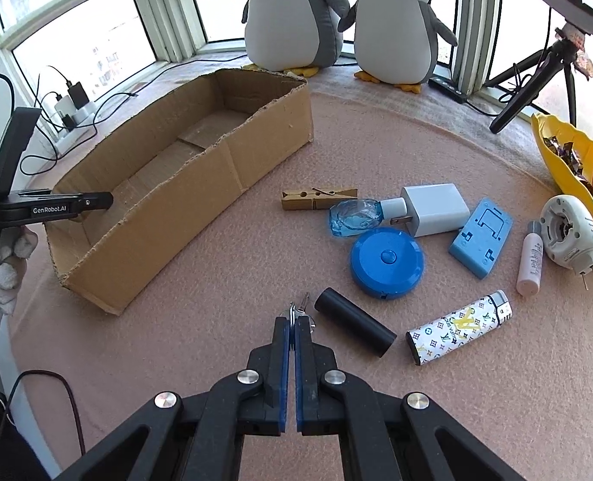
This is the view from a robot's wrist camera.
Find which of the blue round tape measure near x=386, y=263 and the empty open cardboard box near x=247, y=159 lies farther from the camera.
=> the empty open cardboard box
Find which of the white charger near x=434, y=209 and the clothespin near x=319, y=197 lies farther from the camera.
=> the clothespin
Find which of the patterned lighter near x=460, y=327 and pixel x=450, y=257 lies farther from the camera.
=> pixel x=450, y=257
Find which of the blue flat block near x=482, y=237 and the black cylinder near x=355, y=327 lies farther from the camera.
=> the blue flat block
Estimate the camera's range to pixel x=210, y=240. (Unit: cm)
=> 20.3 cm
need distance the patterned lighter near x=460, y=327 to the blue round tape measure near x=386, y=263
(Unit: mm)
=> 63 mm
